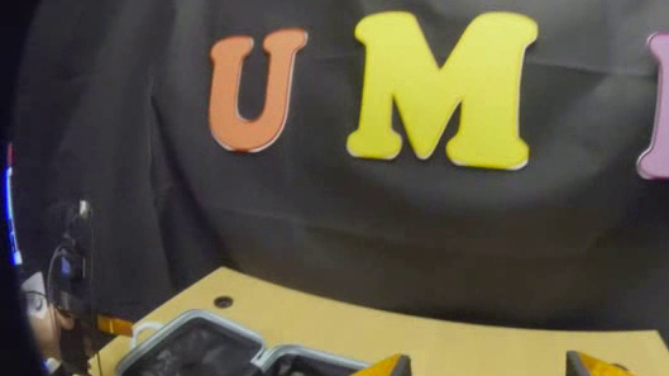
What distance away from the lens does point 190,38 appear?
96.0 centimetres

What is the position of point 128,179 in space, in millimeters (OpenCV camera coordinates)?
(-568, -37, 1023)

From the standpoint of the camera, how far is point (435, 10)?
0.789m

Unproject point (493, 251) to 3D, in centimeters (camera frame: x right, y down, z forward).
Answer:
(33.7, 15.2, 83.4)

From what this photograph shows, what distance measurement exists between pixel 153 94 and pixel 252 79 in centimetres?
28.2

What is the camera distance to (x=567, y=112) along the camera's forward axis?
724 millimetres

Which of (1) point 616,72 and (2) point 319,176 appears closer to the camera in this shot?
(1) point 616,72

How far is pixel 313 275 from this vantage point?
104.0 cm

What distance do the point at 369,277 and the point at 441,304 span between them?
18.5 centimetres

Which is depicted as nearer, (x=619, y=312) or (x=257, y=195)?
(x=619, y=312)

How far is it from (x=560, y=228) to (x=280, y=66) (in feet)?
2.503

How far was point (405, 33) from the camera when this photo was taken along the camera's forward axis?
82.7 centimetres

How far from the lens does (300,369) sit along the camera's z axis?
59.5 centimetres

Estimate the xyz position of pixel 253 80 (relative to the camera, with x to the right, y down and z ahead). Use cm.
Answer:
(-21.0, -29.1, 98.0)

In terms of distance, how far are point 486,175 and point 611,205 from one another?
0.274 m

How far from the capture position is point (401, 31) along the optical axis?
0.829 m

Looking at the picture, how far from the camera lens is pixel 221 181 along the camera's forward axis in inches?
40.66

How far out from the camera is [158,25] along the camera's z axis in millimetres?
952

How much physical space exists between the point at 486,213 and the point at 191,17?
2.970 ft

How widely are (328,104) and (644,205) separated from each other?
0.738m
